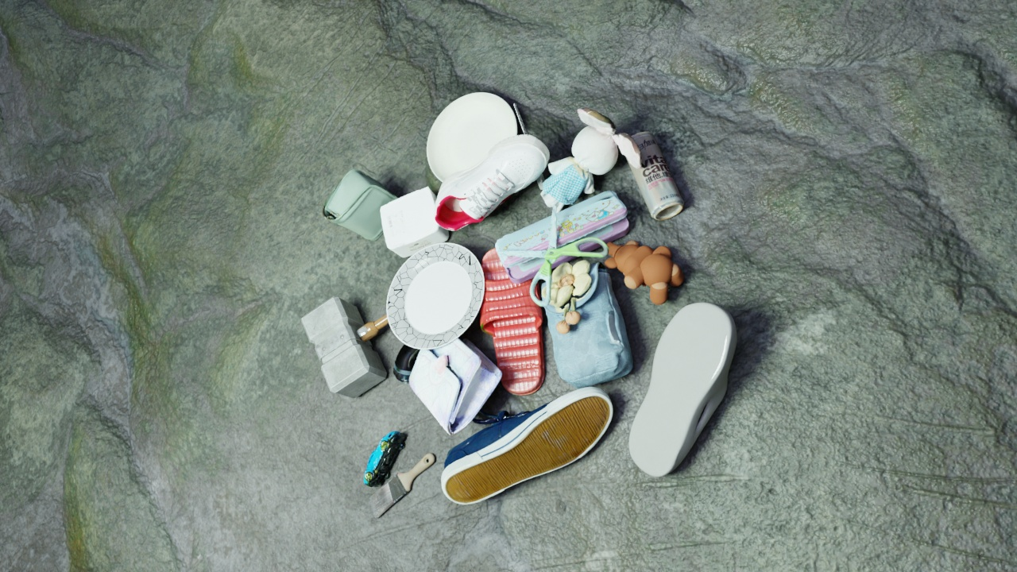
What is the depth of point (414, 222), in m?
1.286
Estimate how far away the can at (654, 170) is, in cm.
114.7
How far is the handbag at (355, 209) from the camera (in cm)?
134.0
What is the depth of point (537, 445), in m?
1.081
